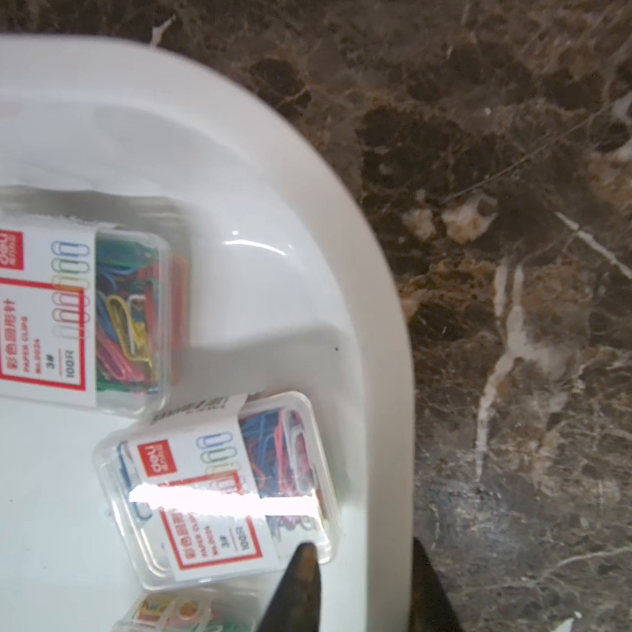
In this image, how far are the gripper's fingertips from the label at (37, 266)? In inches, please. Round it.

Approximately 5 in

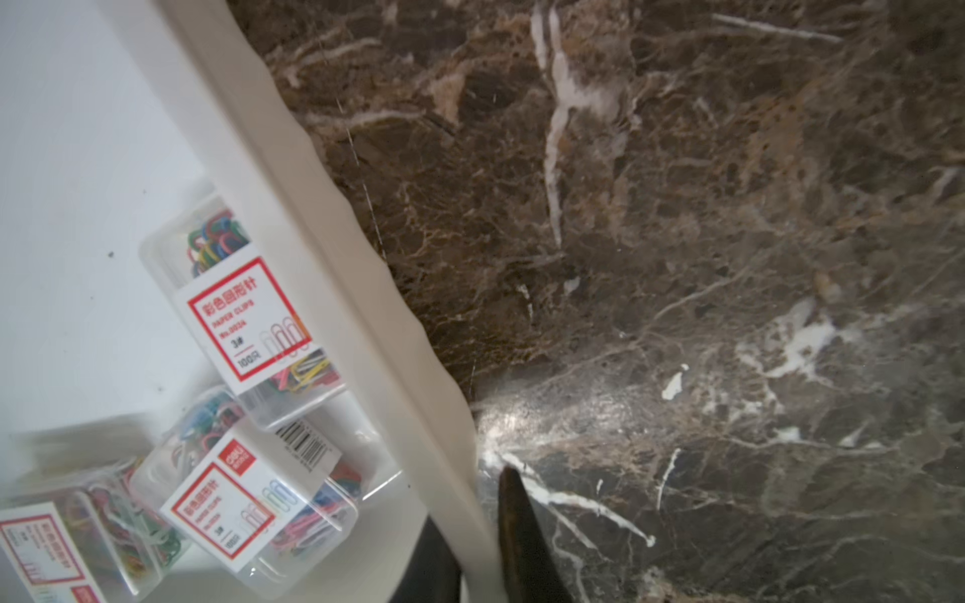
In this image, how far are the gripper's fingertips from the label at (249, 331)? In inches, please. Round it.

Approximately 3 in

